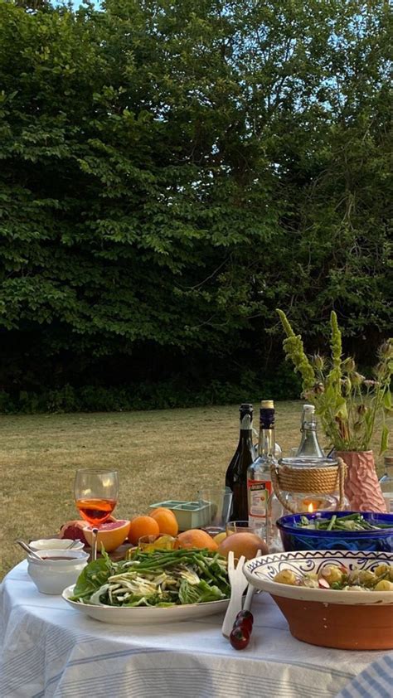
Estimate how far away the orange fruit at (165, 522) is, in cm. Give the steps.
Endpoints: (157, 507), (174, 537)
Actual span ≈ 7.8 cm
Apparent span = √((174 − 157)² + (537 − 507)²) = 34 px
Focal length ≈ 760 px
Depth = focal length × actual span / apparent span = 760 × 7.8 / 34 = 174.4 cm
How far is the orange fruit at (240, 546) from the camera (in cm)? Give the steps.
Endpoints: (218, 547), (267, 547)
Actual span ≈ 9.1 cm
Apparent span = 267 − 218 = 49 px
Depth = focal length × actual span / apparent span = 760 × 9.1 / 49 = 141.1 cm
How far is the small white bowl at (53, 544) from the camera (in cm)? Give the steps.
Endpoints: (28, 544), (84, 543)
Actual span ≈ 10.9 cm
Apparent span = √((84 − 28)² + (544 − 543)²) = 56 px
Depth = focal length × actual span / apparent span = 760 × 10.9 / 56 = 147.9 cm
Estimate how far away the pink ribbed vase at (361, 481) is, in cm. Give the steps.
Endpoints: (353, 451), (368, 511)
Actual span ≈ 13.3 cm
Apparent span = √((368 − 353)² + (511 − 451)²) = 62 px
Depth = focal length × actual span / apparent span = 760 × 13.3 / 62 = 163.0 cm
